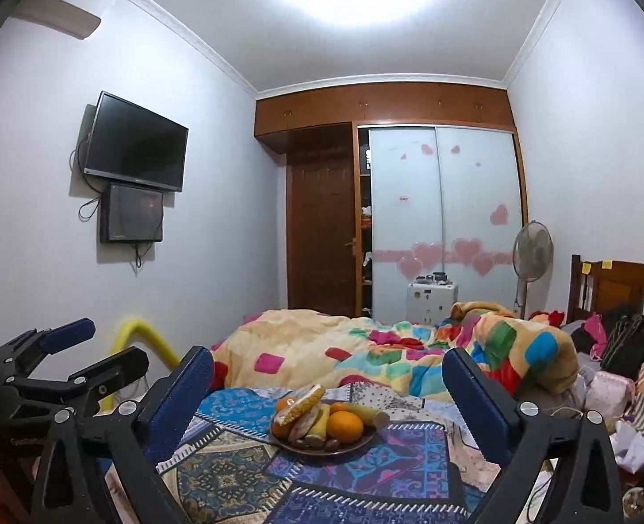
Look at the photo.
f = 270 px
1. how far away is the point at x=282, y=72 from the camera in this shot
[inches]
The camera is 83.5 inches from the point at x=282, y=72.
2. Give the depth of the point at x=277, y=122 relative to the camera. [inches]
97.2 inches, roughly.
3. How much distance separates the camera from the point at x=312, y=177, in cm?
Around 302.7 centimeters.
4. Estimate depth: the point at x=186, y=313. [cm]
165.6 centimeters or so.
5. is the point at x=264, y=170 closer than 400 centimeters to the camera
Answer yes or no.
yes
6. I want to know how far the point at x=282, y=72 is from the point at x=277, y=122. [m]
It's about 0.536 meters.
